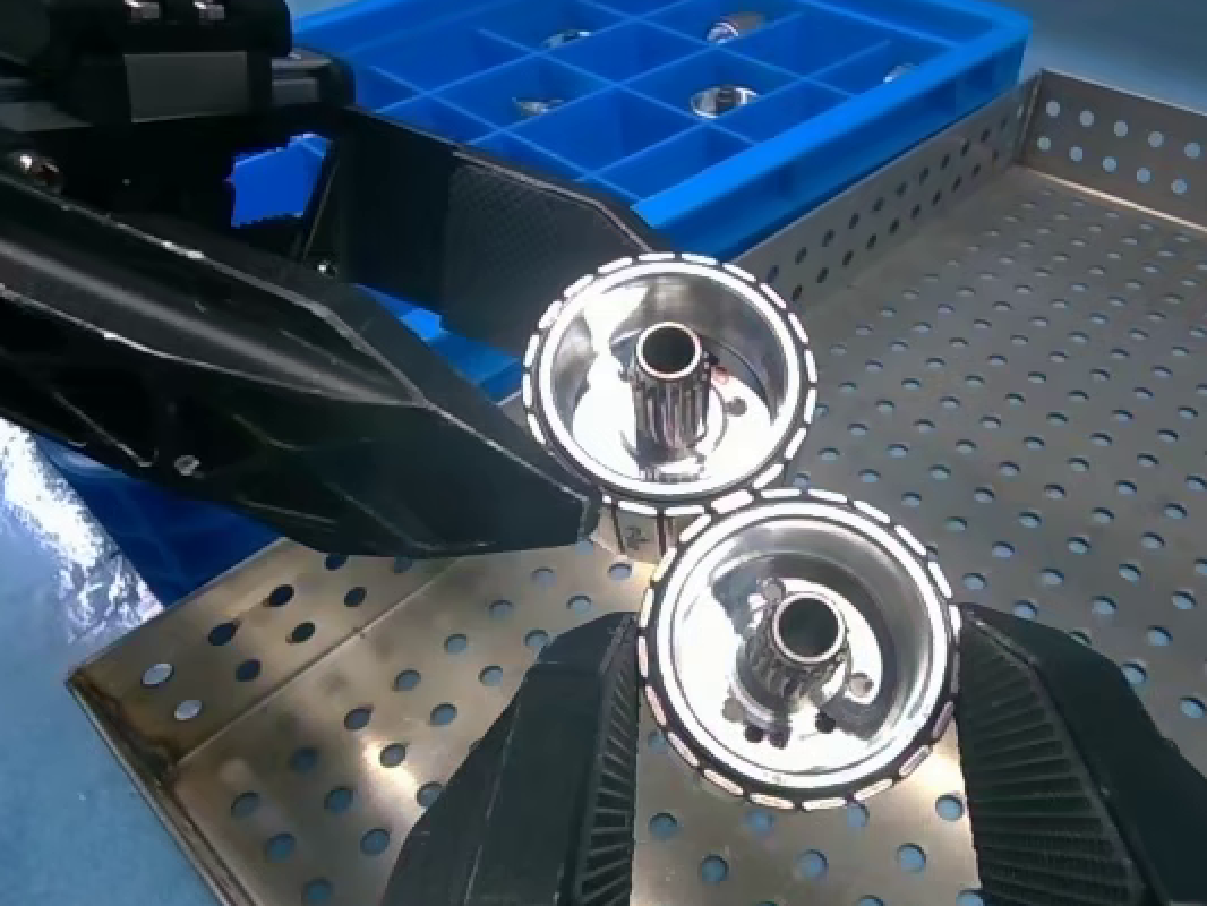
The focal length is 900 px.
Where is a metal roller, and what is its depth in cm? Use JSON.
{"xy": [669, 388], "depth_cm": 10.2}
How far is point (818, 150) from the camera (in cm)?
32.7
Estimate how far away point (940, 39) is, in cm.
44.3
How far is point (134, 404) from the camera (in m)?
0.095
